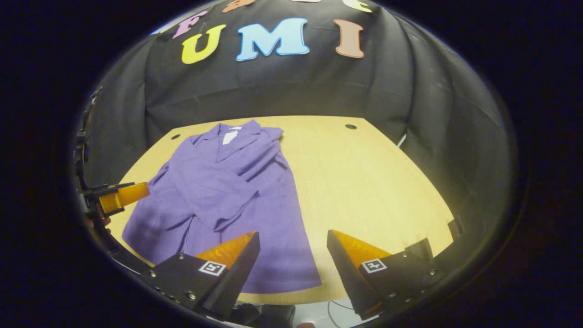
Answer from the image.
closer to camera: the topmost sleeve near (218, 191) or the point at (356, 167)? Tell me briefly. The topmost sleeve near (218, 191).
What's the range from the camera to the point at (376, 170)? Tell me briefly. It's about 344 mm away.
The point at (255, 176) further away than the point at (210, 121)? (yes/no) no
Find which of the point at (399, 179) and the point at (287, 144) lies farther from the camera. Tell me briefly. The point at (287, 144) is the more distant one.
depth of the point at (387, 200)
Tell me briefly. 261 mm or so.
